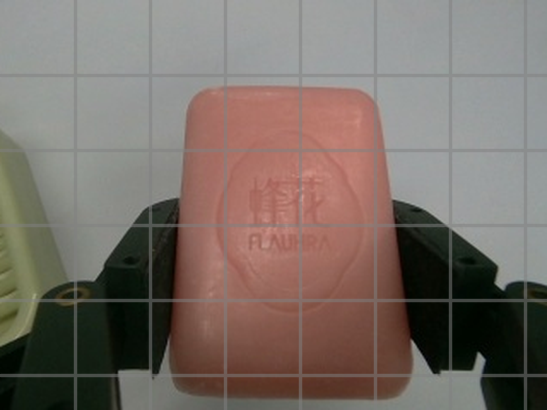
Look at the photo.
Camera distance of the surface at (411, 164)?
The distance between the lens and the surface at (411, 164) is 21.0 cm.
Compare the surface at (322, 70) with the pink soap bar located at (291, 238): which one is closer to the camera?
Of the surface at (322, 70) and the pink soap bar located at (291, 238), nearest the camera position is the pink soap bar located at (291, 238).
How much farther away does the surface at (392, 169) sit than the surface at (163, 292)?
The additional distance from the camera to the surface at (392, 169), beyond the surface at (163, 292), is 13.2 cm.
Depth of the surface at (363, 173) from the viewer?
The depth of the surface at (363, 173) is 8.8 cm.
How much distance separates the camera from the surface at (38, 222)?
Along the camera's viewing axis, the surface at (38, 222) is 15.7 cm out.
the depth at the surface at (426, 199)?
The distance from the camera to the surface at (426, 199) comes out to 20.2 cm.
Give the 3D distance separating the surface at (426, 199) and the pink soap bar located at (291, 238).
The actual distance between the surface at (426, 199) and the pink soap bar located at (291, 238) is close to 14.3 cm.
